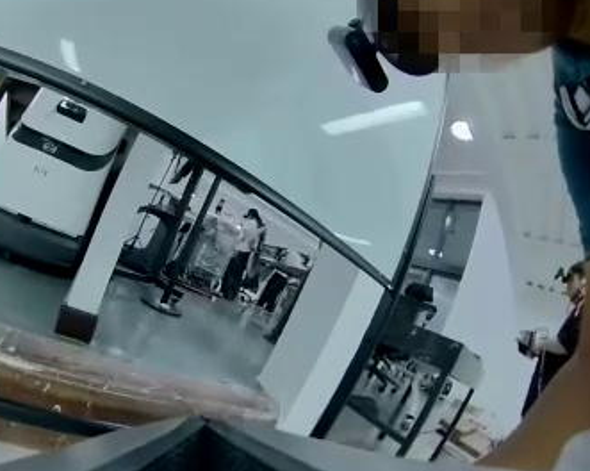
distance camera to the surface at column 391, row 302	65 cm
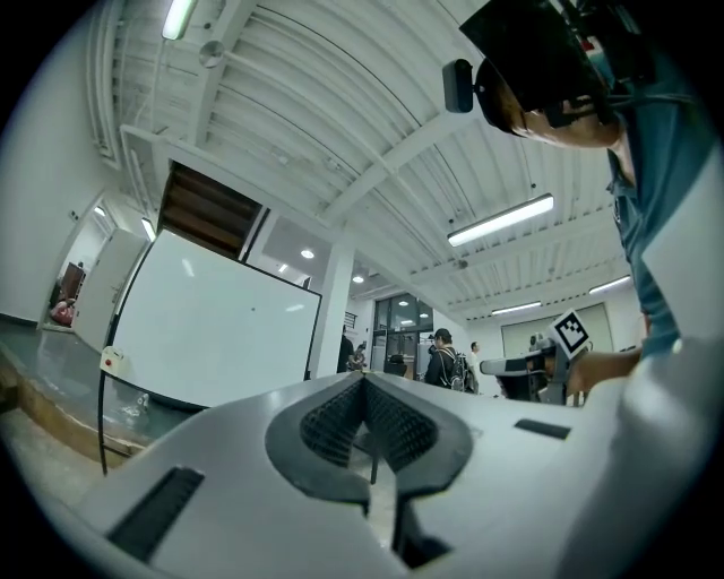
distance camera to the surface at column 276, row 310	102 cm
